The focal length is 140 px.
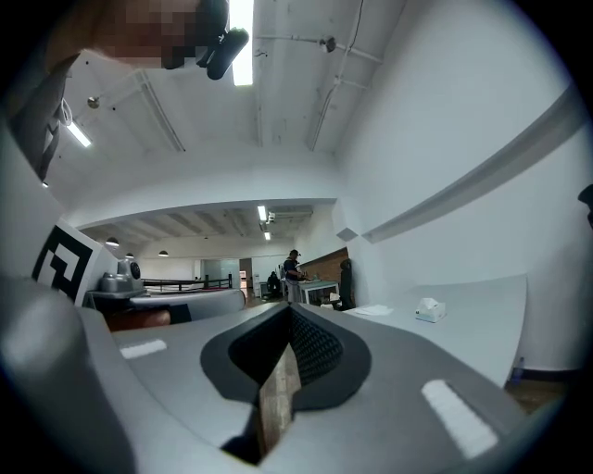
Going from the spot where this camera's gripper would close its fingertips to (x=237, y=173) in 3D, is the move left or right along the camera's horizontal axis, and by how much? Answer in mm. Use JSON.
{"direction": "left", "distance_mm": 882}

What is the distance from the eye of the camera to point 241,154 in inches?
81.78

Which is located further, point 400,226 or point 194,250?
point 194,250

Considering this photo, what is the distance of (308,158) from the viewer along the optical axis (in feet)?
7.325

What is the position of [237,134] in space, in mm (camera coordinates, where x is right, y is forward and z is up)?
(-980, 1992, 1693)

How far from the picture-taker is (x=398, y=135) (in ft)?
3.323

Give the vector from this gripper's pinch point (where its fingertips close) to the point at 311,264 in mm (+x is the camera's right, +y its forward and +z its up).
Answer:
(578, 4658, -1000)

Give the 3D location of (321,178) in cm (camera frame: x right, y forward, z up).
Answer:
(43.3, 216.2, 90.8)

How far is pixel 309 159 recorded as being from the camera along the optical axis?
7.321 ft

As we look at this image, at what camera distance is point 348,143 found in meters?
1.850

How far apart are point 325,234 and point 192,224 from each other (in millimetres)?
5119

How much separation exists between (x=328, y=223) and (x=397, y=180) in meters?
1.955

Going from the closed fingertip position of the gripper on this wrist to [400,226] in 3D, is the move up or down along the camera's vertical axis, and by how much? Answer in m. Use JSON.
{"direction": "up", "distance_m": 0.138}

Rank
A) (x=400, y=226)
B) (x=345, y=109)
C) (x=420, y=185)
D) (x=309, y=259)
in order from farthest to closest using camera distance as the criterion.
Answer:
(x=309, y=259), (x=345, y=109), (x=400, y=226), (x=420, y=185)

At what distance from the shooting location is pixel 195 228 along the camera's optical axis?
5.113 m

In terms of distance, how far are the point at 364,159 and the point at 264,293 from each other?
5.310m

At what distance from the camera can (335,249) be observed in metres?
2.788

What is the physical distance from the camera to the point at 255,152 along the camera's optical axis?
6.960ft

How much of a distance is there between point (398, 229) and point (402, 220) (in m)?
0.108

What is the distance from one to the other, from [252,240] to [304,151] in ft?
14.136

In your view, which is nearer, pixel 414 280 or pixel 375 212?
pixel 414 280

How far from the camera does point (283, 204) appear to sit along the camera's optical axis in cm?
212.7

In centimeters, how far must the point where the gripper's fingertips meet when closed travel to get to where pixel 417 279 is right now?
167.2

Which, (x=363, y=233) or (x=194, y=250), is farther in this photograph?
(x=194, y=250)

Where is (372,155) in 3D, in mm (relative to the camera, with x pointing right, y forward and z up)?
(937, 1433, 954)

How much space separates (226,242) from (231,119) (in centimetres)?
473.5

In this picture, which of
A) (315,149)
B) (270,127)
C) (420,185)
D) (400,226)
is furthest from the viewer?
(315,149)
